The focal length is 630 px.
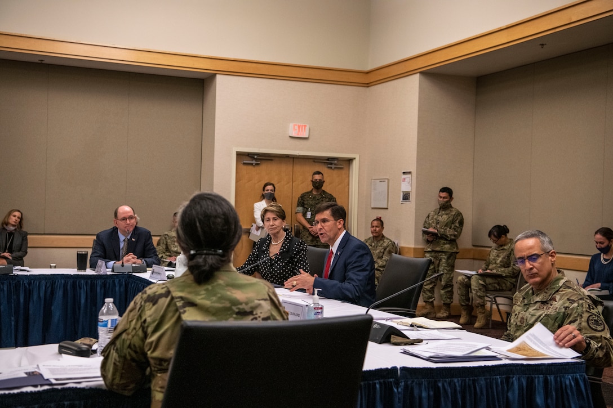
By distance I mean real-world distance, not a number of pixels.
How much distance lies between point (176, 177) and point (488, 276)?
13.8 feet

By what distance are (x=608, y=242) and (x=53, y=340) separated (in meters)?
4.89

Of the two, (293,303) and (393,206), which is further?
(393,206)

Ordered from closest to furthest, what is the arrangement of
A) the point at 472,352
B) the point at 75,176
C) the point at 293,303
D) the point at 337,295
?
the point at 472,352, the point at 293,303, the point at 337,295, the point at 75,176

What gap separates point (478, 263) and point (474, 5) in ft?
10.4

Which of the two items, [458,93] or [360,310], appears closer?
[360,310]

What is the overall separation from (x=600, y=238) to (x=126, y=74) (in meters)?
5.96

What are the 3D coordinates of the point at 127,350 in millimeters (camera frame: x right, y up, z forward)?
(-469, -384, 1646)

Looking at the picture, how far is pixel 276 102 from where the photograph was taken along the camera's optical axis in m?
8.29

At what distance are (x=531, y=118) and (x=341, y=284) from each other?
14.6 feet

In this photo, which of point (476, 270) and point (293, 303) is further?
point (476, 270)

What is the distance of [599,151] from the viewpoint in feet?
21.3

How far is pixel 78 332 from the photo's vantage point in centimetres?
495

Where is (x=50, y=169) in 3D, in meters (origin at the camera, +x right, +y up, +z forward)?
(-3.21, 0.43, 7.90)

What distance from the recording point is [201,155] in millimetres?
8625

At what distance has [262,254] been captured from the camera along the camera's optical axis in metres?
4.75

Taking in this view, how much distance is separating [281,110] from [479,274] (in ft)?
10.8

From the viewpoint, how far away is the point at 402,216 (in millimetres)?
7965

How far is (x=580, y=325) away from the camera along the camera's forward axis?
2471 millimetres

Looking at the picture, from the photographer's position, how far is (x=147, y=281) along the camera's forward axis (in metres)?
4.62

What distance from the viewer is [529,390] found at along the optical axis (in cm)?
222

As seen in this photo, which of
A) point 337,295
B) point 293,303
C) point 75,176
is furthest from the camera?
point 75,176

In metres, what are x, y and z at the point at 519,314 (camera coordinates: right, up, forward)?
(0.95, -0.50, 2.81)
